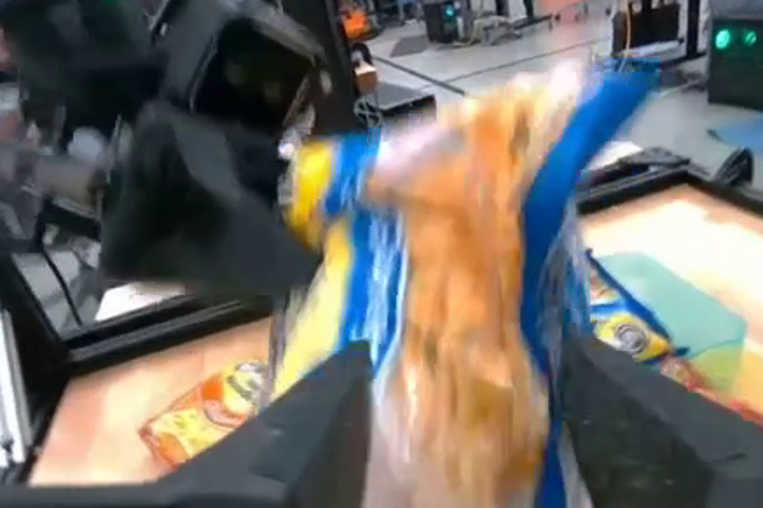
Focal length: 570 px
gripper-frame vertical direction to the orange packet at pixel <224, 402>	down
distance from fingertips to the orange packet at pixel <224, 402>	0.36 meters
